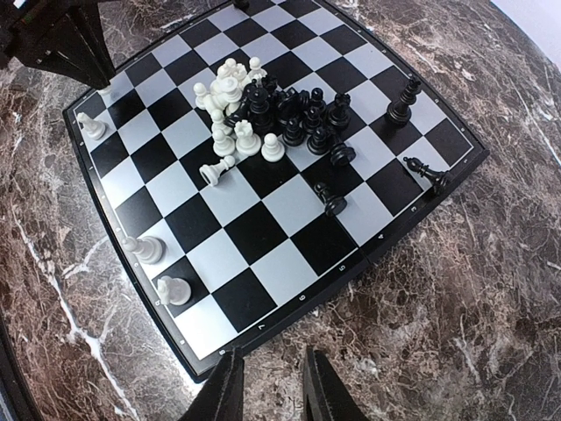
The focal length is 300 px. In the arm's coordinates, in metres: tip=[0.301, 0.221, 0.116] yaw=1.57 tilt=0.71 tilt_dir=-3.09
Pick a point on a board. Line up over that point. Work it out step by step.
Board: at (258, 250)
Going straight down, the gripper lands at: (281, 330)
Gap right in the image ≈ -0.014 m
Gap up in the image ≈ 0.052 m
Image right, in the arm's axes = (cos(yaw), sin(yaw)) = (cos(1.57), sin(1.57)) = (0.001, 1.000)
Image up, in the arm's axes = (-sin(yaw), cos(yaw)) = (-1.000, 0.001)
Move = gap right * image right + gap up * image up = -0.014 * (0.001, 1.000) + 0.052 * (-1.000, 0.001) = (-0.052, -0.014) m
New position = tip + move = (0.301, 0.221) + (-0.052, -0.014) = (0.249, 0.207) m
Distance to move = sqrt((-0.052)^2 + (-0.014)^2) = 0.054 m
Lined up before moving (within 0.02 m)? 0.054 >= 0.02, so no
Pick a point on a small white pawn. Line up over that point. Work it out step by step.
Small white pawn: at (273, 149)
Going straight down, the gripper lands at: (281, 330)
Gap right in the image ≈ -0.003 m
Gap up in the image ≈ 0.117 m
Image right, in the arm's axes = (cos(yaw), sin(yaw)) = (cos(1.57), sin(1.57)) = (0.001, 1.000)
Image up, in the arm's axes = (-sin(yaw), cos(yaw)) = (-1.000, 0.001)
Move = gap right * image right + gap up * image up = -0.003 * (0.001, 1.000) + 0.117 * (-1.000, 0.001) = (-0.117, -0.003) m
New position = tip + move = (0.301, 0.221) + (-0.117, -0.003) = (0.184, 0.218) m
Distance to move = sqrt((-0.117)^2 + (-0.003)^2) = 0.117 m
Lined up before moving (within 0.02 m)? 0.117 >= 0.02, so no
